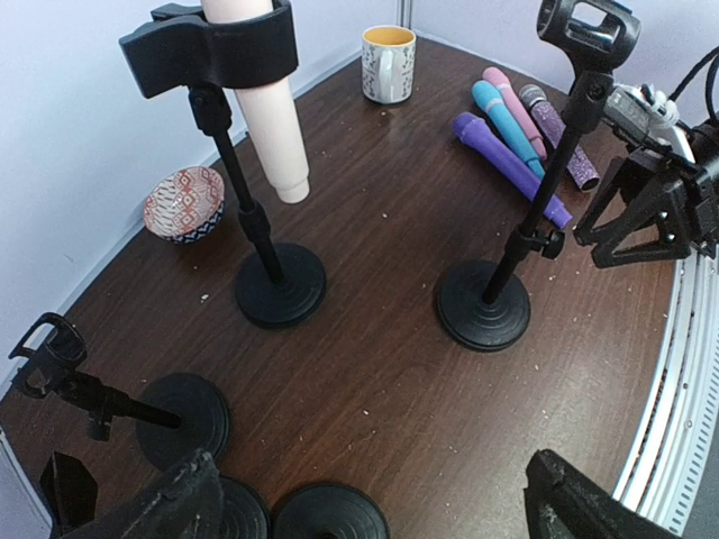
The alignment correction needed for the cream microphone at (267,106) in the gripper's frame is sixty-one millimetres to the left and ninety-seven millimetres up.
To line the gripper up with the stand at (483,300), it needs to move one hundred twenty-three millimetres to the right.
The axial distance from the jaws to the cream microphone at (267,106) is one hundred fifty-six millimetres.
